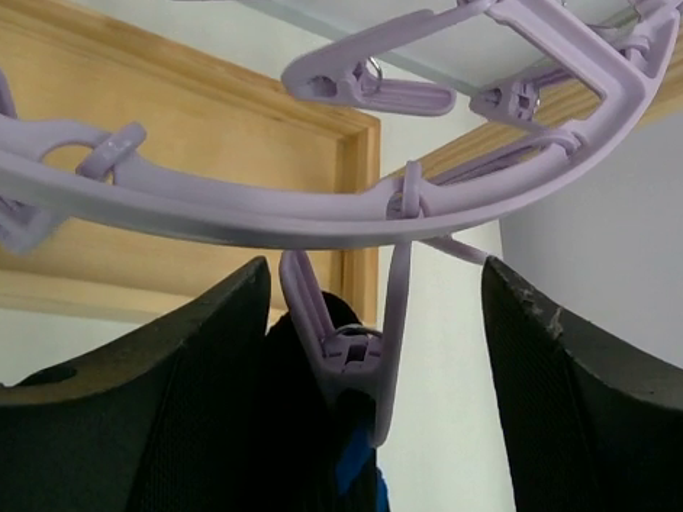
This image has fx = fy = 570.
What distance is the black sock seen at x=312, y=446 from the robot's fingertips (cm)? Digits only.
5.0
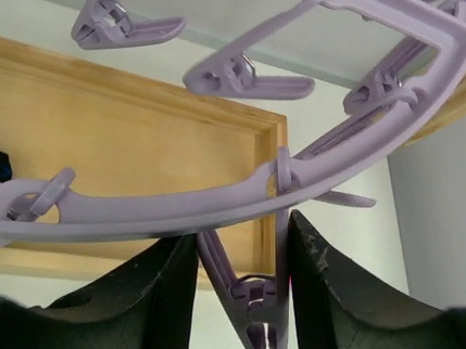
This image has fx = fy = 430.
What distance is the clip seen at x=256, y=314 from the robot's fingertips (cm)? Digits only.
3.2
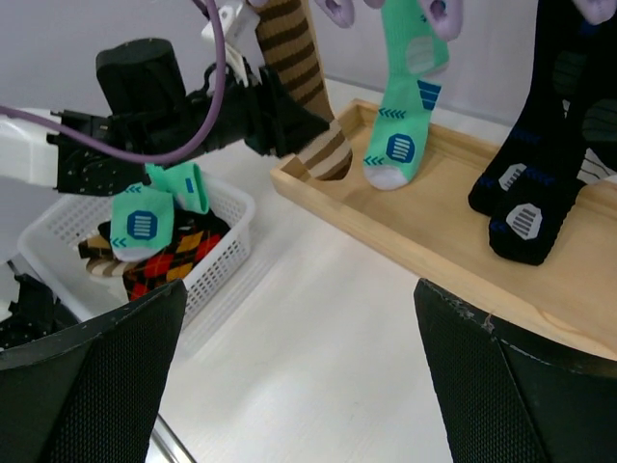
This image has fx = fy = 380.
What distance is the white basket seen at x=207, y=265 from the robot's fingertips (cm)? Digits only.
35.7
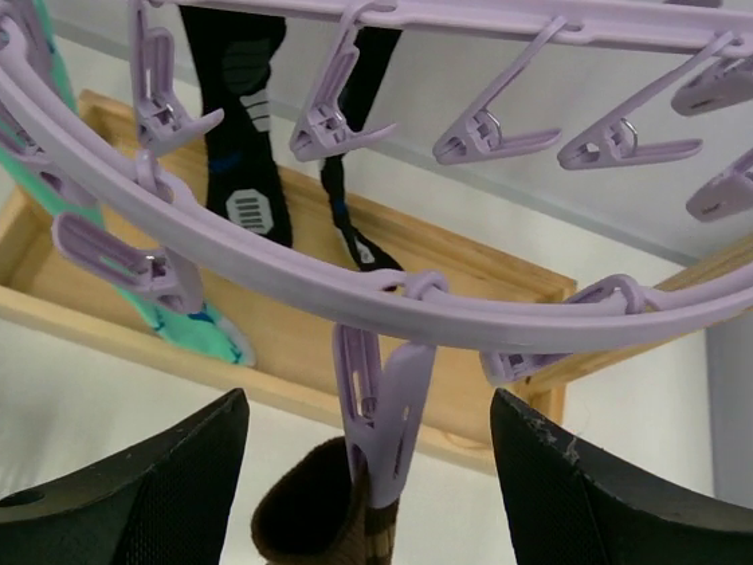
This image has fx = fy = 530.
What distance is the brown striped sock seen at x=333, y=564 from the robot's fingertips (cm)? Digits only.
5.7
